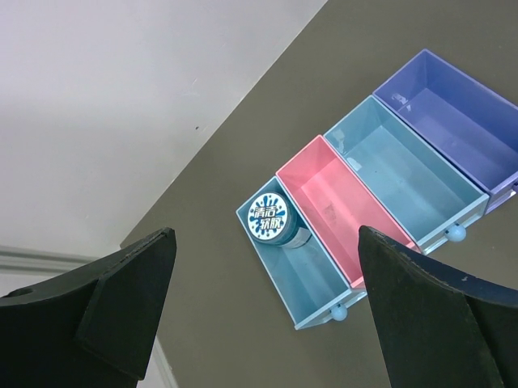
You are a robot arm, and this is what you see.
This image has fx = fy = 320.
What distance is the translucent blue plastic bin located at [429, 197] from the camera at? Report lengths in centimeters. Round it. approximately 36cm
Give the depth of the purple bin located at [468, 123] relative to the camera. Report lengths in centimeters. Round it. approximately 37cm
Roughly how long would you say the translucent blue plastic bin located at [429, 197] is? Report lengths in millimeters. approximately 182mm
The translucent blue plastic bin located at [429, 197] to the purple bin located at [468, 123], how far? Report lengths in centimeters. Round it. approximately 10cm
